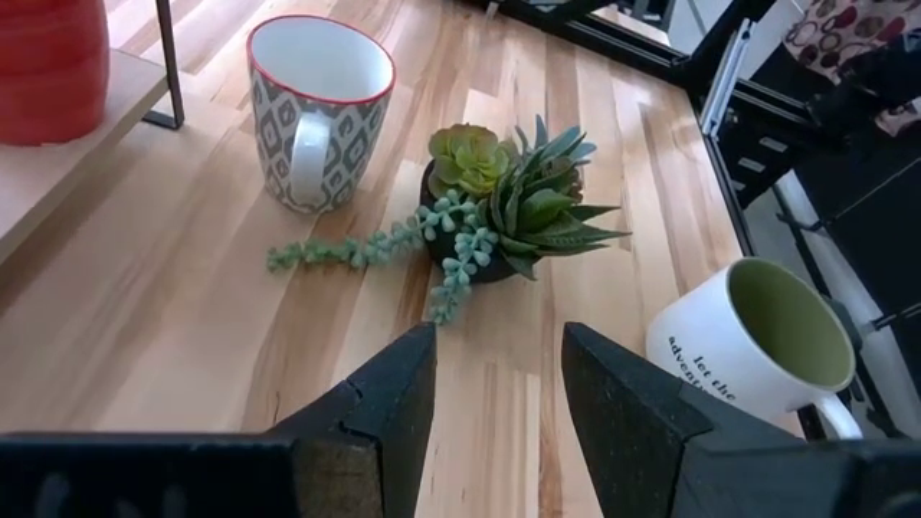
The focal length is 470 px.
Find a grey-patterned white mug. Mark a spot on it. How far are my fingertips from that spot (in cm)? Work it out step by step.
Where the fingertips would meet: at (506, 345), depth: about 11.0 cm
Grey-patterned white mug: at (321, 69), depth: about 30.7 cm
Forward = object depth - fingertip depth = 30.7 - 11.0 = 19.7 cm
Right of the fingertips: about -10.4 cm
Down from the fingertips: about -14.7 cm
Distance = sqrt(forward^2 + right^2 + down^2) = sqrt(19.7^2 + (-10.4)^2 + (-14.7)^2) = 26.7 cm
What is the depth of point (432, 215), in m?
0.289
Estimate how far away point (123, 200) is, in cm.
29.1
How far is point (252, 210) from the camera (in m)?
0.318
